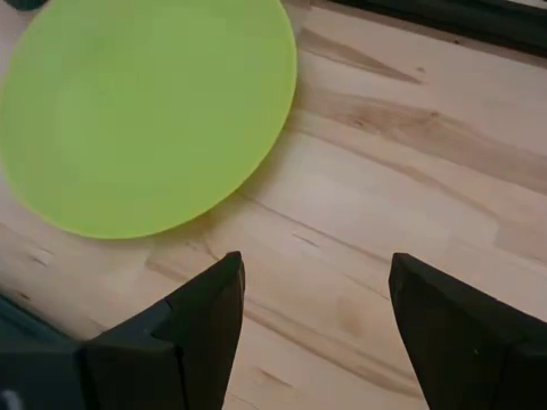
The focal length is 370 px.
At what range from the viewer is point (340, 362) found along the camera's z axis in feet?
0.767

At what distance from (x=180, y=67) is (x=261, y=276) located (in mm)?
192

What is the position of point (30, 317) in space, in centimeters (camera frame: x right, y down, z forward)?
(-17.4, 8.0, 26.4)

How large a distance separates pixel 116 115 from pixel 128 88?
0.089 ft

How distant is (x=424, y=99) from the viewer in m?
0.271

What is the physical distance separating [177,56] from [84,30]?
9.7 centimetres

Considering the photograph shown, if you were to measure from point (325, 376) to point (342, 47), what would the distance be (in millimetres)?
247

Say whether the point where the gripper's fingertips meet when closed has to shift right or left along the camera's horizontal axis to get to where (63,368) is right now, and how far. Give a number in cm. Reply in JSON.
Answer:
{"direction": "left", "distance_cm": 3.3}

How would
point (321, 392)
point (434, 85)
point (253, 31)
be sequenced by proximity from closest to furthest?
point (321, 392)
point (434, 85)
point (253, 31)

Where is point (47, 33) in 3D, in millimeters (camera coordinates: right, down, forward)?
(-208, -158, 341)

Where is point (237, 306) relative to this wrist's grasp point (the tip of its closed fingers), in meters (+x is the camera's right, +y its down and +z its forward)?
(-0.023, 0.007, -0.015)

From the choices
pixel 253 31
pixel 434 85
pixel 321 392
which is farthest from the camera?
pixel 253 31

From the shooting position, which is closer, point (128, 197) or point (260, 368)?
point (260, 368)

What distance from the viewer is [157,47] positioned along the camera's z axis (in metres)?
0.327

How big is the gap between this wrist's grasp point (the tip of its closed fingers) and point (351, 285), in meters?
0.146

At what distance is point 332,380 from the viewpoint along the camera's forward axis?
0.232 m

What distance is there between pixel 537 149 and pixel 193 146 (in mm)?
250

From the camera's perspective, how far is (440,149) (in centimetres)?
25.9

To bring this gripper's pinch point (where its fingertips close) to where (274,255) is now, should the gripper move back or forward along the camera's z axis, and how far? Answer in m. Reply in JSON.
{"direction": "forward", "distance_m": 0.152}

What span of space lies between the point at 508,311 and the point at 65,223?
294 millimetres

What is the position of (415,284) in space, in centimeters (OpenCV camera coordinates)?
(3.4, 1.9, 8.7)

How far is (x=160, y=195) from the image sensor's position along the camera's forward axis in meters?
0.282

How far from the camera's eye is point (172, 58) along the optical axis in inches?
12.67

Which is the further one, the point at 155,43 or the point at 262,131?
the point at 155,43

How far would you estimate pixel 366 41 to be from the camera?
29.3cm

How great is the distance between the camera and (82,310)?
0.276m

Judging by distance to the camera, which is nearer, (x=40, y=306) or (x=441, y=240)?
(x=441, y=240)
